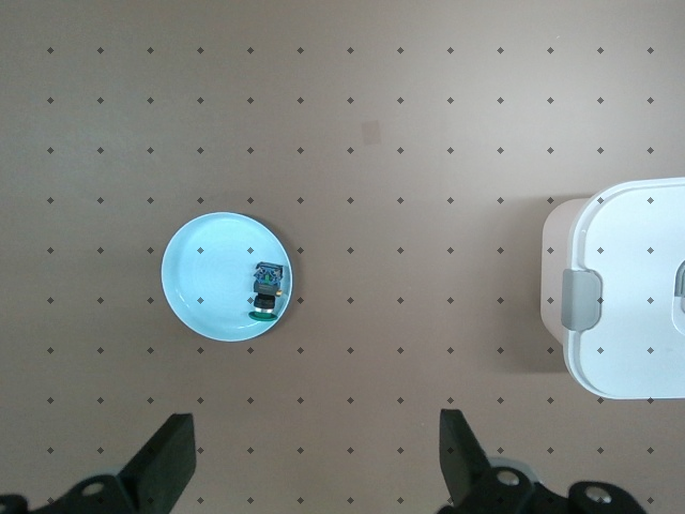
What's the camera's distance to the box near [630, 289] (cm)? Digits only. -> 42.4
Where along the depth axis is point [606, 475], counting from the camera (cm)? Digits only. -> 62.9
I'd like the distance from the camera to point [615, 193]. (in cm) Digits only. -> 41.2
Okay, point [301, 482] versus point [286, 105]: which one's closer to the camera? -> point [286, 105]
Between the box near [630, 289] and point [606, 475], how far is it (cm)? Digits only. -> 37.7
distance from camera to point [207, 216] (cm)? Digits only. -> 56.1
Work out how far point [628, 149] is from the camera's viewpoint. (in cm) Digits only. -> 54.6
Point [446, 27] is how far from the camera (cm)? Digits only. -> 52.8
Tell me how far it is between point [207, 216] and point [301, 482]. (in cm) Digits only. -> 43.4
